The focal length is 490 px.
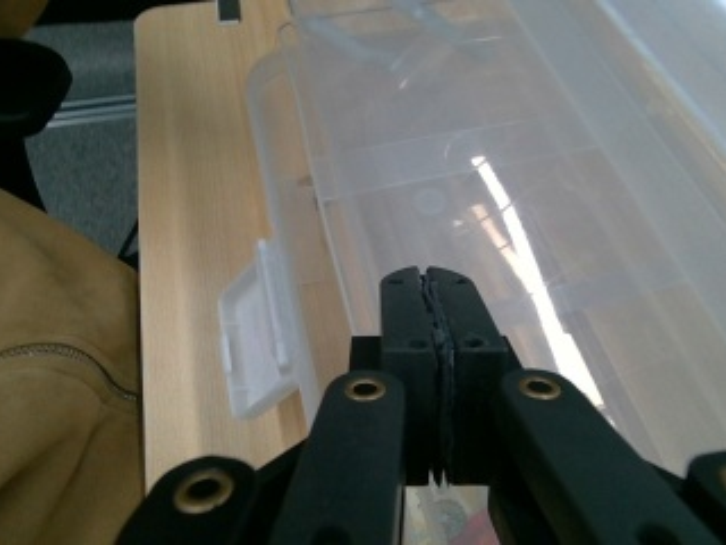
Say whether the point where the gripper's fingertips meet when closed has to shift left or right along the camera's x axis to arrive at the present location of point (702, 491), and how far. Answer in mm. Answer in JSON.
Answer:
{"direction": "right", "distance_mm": 24}

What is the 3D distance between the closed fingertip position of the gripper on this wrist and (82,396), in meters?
0.230

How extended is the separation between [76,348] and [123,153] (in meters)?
1.135

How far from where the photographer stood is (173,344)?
30.7cm

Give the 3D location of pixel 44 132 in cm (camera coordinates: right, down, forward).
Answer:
(-81.6, -35.8, 129.1)

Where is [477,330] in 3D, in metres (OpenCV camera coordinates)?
(0.020, 0.010, 0.084)

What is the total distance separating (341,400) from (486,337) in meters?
0.028

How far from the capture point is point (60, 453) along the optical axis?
242 mm

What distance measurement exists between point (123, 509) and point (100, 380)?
71 millimetres

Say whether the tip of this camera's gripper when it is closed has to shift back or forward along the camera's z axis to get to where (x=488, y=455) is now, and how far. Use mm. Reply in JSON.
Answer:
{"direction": "back", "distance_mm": 33}

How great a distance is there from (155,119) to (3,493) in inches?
11.49

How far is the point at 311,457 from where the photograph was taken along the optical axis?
5.7 cm

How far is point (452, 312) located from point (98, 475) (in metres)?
0.262

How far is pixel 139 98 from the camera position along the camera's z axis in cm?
42.0

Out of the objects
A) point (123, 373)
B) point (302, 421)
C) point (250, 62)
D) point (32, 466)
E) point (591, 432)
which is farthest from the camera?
point (250, 62)

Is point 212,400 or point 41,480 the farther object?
point 212,400

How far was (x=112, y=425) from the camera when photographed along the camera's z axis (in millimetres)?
290

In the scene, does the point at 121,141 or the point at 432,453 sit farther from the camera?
the point at 121,141

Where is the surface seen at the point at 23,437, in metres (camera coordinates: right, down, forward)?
(-0.151, 0.074, 0.225)

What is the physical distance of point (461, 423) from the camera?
0.260 ft

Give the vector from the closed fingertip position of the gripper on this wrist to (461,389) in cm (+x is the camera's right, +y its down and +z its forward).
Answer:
(0.2, 1.2, -3.4)

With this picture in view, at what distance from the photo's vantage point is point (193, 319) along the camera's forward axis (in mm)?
316

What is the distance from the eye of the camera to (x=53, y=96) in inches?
14.82

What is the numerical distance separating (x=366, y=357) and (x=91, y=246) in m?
0.314

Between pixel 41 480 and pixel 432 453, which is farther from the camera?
pixel 41 480

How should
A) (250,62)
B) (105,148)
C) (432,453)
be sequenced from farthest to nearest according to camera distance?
(105,148) → (250,62) → (432,453)

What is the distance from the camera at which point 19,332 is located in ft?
0.853
